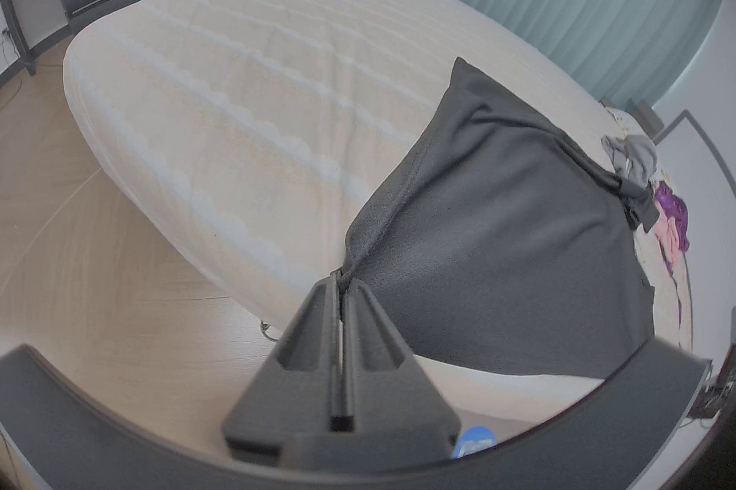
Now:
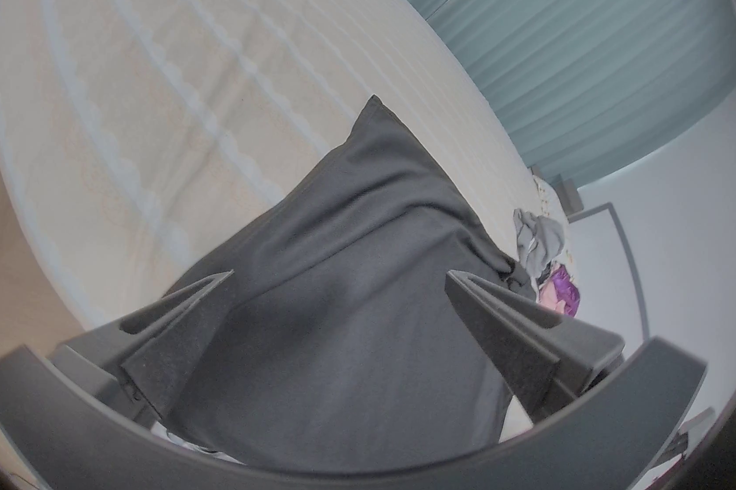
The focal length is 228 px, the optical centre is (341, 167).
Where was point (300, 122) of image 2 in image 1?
[405, 89]
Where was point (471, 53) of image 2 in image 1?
[502, 8]
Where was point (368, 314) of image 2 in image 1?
[520, 227]
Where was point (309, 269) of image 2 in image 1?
[465, 190]
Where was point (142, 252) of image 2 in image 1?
[329, 200]
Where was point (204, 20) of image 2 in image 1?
[294, 36]
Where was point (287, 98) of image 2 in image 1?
[387, 75]
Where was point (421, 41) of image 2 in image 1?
[455, 11]
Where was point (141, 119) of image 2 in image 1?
[287, 107]
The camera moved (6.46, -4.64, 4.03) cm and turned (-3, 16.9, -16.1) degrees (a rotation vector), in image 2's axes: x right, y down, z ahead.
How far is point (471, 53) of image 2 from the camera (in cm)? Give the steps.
In image 1: (502, 8)
Lens distortion: too large to triangulate
Depth by eye ≈ 126.0 cm
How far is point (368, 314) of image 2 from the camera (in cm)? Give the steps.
In image 1: (520, 227)
Lens distortion: too large to triangulate
Depth by eye ≈ 17.6 cm
